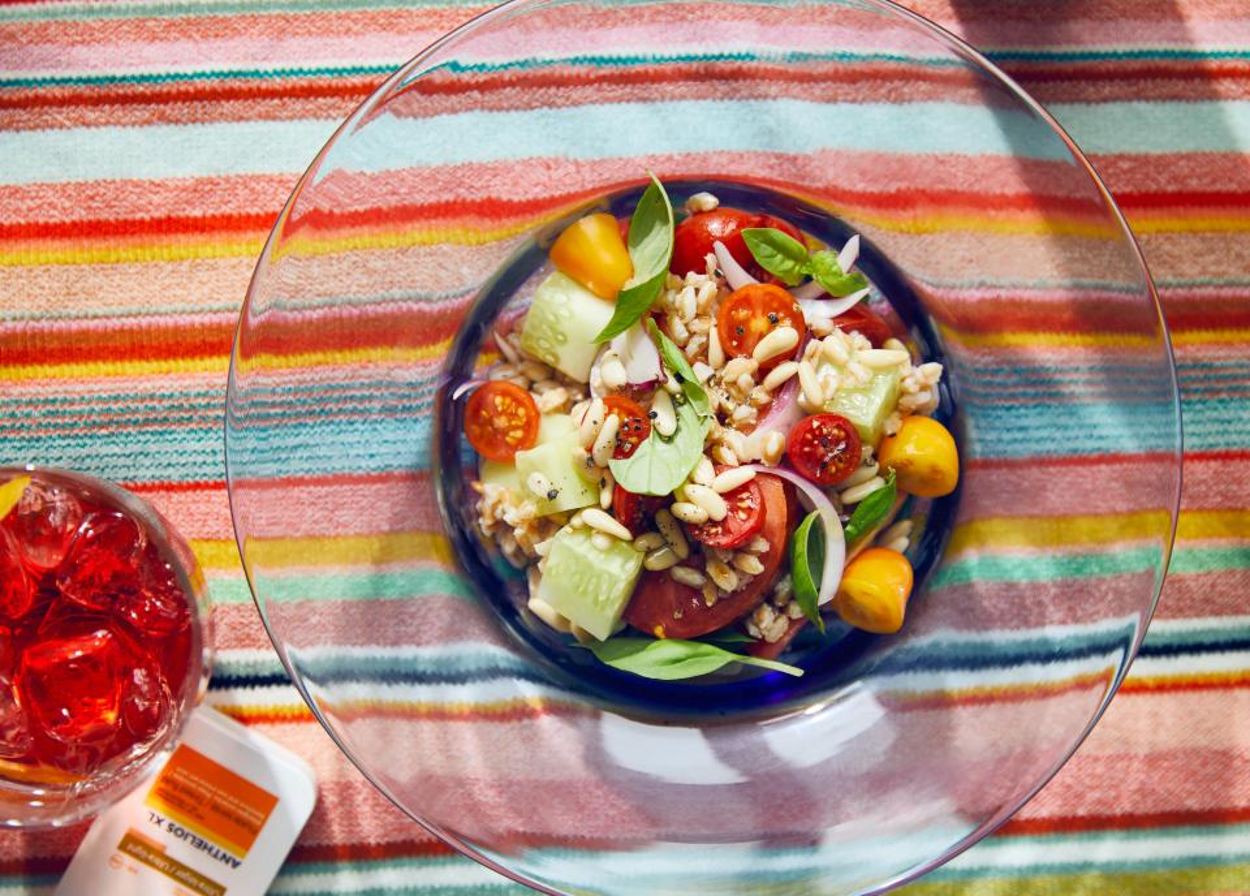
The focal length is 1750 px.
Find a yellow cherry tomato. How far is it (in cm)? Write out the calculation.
Pixel: (875, 591)
Endpoints: (861, 628), (889, 551)
Size in the image = sqrt((889 - 861)^2 + (628 - 551)^2) = 82 px
Actual size ≈ 2.2 cm
Depth = focal length * actual size / size in the image = 1750 * 2.2 / 82 = 47.0 cm
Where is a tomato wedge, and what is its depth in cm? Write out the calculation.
Pixel: (689, 603)
Endpoints: (647, 633), (787, 524)
Size in the image = sqrt((787 - 647)^2 + (633 - 524)^2) = 177 px
Actual size ≈ 4.7 cm
Depth = focal length * actual size / size in the image = 1750 * 4.7 / 177 = 46.5 cm
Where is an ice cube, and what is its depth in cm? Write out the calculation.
Pixel: (74, 684)
Endpoints: (64, 742), (85, 627)
Size in the image = sqrt((85 - 64)^2 + (742 - 627)^2) = 117 px
Actual size ≈ 3.3 cm
Depth = focal length * actual size / size in the image = 1750 * 3.3 / 117 = 49.4 cm
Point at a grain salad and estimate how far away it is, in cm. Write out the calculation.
Pixel: (706, 439)
Endpoints: (565, 232), (870, 630)
Size in the image = sqrt((870 - 565)^2 + (630 - 232)^2) = 501 px
Actual size ≈ 13.4 cm
Depth = focal length * actual size / size in the image = 1750 * 13.4 / 501 = 46.8 cm
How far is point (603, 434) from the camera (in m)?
0.454
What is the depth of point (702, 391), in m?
0.458
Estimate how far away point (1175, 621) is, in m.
0.539
